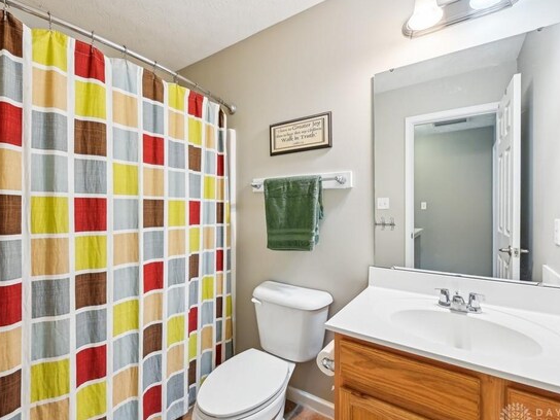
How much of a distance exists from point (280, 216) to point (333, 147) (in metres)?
0.48

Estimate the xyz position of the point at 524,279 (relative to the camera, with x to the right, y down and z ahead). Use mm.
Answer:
(956, 272, 1016)

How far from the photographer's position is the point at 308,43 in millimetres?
1510

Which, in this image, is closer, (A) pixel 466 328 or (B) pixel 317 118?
(A) pixel 466 328

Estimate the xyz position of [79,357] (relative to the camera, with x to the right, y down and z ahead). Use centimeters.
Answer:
(-81, 60, 109)

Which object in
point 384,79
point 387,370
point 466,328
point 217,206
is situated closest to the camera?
point 387,370

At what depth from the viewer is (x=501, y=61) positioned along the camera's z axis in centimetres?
105

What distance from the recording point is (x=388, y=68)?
128 centimetres

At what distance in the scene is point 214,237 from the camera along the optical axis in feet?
5.51

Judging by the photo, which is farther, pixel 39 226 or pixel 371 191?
pixel 371 191

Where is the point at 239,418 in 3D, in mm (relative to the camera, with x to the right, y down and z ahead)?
(-161, 831, 1058)

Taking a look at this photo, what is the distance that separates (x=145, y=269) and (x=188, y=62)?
5.26 ft

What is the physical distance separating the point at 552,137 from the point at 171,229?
169 centimetres

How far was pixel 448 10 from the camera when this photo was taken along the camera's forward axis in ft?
3.69

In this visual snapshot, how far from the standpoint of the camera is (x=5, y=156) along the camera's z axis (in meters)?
0.92

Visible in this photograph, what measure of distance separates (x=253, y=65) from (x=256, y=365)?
1.77 metres

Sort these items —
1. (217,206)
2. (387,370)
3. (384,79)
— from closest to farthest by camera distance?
(387,370)
(384,79)
(217,206)

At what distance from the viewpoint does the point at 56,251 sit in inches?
40.3

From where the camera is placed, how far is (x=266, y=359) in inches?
54.2

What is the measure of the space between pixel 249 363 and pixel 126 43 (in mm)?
2154

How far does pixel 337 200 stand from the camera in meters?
1.43

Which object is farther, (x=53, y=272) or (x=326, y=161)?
(x=326, y=161)

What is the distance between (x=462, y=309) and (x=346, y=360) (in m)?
0.50
